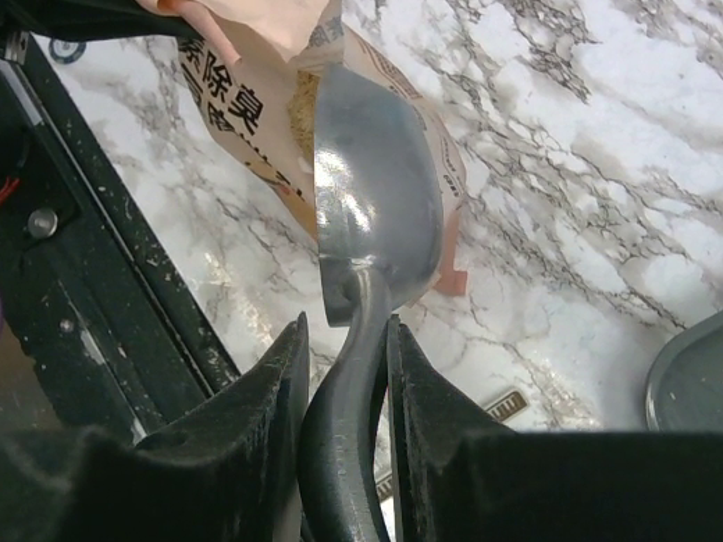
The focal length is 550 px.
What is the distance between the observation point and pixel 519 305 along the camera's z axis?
1.457 feet

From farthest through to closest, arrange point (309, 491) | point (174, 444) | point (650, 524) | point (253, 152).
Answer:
point (253, 152) → point (309, 491) → point (174, 444) → point (650, 524)

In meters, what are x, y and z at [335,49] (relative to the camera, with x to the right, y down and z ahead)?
(-0.013, -0.109, 0.267)

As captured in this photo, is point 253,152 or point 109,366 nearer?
point 253,152

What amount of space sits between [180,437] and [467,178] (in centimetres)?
42.0

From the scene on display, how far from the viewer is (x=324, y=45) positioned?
0.26m

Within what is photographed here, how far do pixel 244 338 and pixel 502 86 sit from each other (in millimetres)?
316

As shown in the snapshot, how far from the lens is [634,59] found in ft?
1.51

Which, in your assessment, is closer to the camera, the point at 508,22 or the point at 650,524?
the point at 650,524

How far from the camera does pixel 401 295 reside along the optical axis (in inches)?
6.66

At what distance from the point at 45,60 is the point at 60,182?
138 mm

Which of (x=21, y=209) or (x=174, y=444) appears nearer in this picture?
(x=174, y=444)

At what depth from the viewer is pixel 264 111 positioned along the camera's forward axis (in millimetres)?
301

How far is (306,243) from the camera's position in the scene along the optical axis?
481 millimetres

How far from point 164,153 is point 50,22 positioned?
263 millimetres

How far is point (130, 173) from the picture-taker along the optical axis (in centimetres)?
51.8

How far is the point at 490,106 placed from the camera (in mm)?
473

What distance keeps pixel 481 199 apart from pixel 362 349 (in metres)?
0.35

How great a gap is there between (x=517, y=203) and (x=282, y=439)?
1.303 ft

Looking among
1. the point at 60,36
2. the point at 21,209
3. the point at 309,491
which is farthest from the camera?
the point at 21,209

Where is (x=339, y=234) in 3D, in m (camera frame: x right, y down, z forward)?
(-0.006, -0.011, 0.161)

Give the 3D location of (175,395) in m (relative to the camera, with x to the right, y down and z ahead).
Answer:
(-0.161, 0.108, 0.479)

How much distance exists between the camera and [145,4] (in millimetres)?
248
